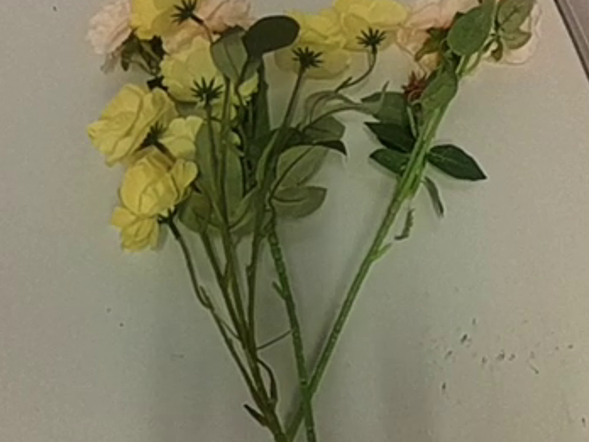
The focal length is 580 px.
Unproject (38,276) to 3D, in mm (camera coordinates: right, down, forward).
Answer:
(-164, 34, 348)

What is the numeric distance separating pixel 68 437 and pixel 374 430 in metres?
0.18

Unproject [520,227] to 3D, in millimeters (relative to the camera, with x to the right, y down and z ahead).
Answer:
(155, 4, 380)

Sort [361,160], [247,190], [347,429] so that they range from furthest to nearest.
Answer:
[361,160] > [247,190] > [347,429]

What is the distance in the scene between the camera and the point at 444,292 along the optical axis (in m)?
0.36

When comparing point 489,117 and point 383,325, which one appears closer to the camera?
point 383,325

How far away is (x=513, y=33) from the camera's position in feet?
1.37

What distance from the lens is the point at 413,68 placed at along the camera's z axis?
445mm

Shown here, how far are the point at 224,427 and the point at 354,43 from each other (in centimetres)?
29.2

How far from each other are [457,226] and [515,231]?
1.65 inches

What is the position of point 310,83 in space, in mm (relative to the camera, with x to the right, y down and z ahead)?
(12, -102, 428)

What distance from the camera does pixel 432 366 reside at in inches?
13.08

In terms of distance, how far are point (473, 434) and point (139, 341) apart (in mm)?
204

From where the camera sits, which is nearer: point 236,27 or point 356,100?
point 236,27

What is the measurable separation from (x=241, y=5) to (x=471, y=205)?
0.699 feet

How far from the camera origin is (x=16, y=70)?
434 millimetres

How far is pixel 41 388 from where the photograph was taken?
1.032ft

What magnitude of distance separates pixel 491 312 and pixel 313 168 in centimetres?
14.5

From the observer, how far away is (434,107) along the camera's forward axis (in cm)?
39.4

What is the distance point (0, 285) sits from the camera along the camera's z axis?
1.130 feet

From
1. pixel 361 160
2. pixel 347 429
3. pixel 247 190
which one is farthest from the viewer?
pixel 361 160

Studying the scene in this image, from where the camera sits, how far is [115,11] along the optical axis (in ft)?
1.27

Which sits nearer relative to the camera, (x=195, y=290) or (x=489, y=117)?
(x=195, y=290)
